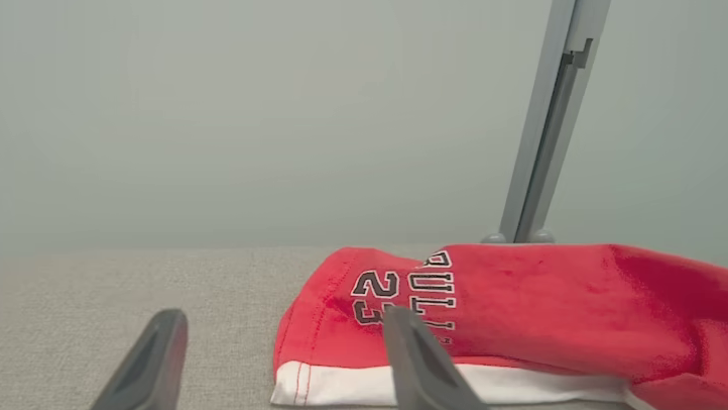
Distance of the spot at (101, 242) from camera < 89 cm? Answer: yes
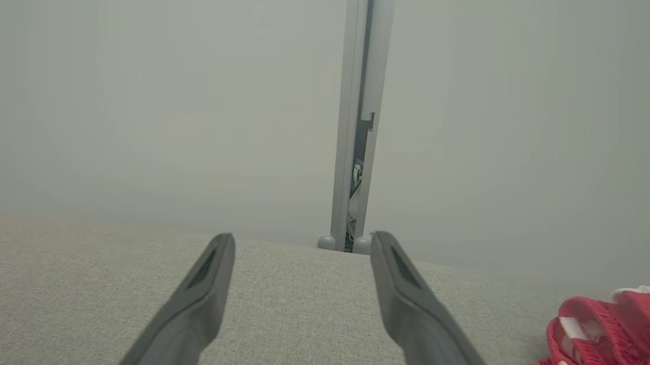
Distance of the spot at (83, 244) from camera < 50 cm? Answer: yes
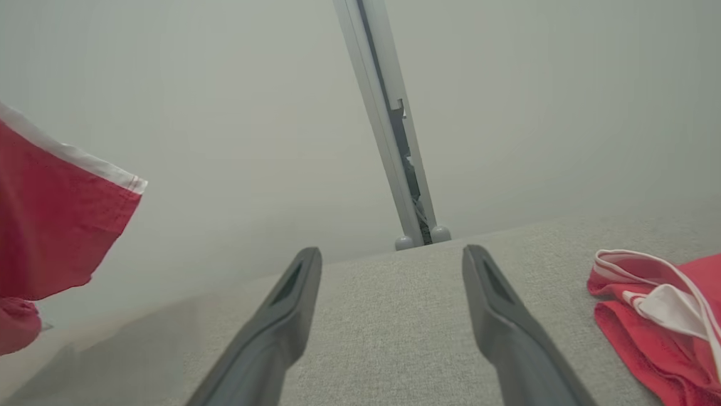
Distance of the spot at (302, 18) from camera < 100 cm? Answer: yes
